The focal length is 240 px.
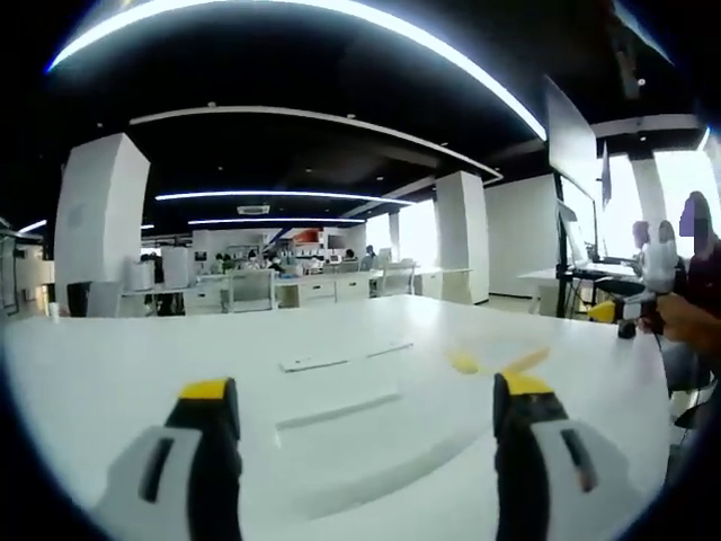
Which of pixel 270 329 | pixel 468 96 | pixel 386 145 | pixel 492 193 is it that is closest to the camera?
pixel 270 329

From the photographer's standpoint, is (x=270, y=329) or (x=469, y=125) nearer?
(x=270, y=329)

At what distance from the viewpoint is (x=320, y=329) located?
0.674m

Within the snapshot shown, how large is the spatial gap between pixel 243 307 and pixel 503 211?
5305 millimetres

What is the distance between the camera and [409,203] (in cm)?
599.2

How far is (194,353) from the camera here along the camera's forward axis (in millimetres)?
430

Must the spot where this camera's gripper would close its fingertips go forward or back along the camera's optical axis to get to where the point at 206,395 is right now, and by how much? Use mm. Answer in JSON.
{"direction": "back", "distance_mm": 49}

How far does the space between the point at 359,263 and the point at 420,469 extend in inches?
182.46

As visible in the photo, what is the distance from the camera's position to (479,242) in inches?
171.02

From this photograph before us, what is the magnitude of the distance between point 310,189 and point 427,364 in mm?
5313

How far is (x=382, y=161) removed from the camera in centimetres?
408.3

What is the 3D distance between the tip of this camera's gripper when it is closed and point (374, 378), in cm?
28.6

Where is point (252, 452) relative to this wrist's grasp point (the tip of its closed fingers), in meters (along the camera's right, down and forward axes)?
(-0.118, 0.148, 0.054)

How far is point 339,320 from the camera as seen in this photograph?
77.7 cm

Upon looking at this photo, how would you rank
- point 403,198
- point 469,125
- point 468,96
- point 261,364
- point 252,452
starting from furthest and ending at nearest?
point 403,198 > point 469,125 > point 468,96 > point 261,364 > point 252,452

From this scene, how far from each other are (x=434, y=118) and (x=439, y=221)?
2391 mm

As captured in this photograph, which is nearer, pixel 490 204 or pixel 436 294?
pixel 436 294

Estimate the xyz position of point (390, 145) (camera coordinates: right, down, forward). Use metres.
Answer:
(0.427, -2.034, 3.521)

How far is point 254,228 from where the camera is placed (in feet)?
18.585

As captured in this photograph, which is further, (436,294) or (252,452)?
(436,294)

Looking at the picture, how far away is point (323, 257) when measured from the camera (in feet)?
17.628

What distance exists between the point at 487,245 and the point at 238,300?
4576 millimetres

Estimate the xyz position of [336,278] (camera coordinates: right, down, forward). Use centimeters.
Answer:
(-31.0, 10.3, 260.6)

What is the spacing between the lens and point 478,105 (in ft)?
7.655

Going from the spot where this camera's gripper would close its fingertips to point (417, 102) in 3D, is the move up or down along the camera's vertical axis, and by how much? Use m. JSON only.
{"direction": "up", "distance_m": 2.181}

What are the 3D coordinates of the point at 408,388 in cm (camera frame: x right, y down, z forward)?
(6.8, 18.5, 33.3)

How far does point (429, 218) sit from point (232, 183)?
469.6 cm
